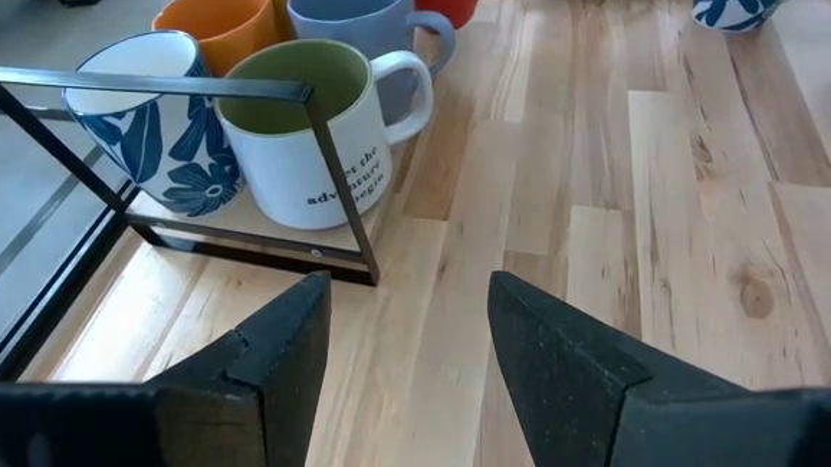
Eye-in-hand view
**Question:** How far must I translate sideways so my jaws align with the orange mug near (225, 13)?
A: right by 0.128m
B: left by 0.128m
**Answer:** B

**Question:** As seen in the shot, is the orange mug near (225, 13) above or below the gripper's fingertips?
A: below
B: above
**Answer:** B

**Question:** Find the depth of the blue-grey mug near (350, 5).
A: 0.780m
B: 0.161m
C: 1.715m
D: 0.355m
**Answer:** D

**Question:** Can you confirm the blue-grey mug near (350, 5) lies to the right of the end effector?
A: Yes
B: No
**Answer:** B

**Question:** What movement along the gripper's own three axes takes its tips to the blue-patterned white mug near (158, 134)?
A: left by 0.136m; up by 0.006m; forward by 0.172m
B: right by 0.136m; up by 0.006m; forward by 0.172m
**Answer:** A

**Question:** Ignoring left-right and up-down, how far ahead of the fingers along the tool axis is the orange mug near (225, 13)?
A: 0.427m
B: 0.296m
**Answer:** B

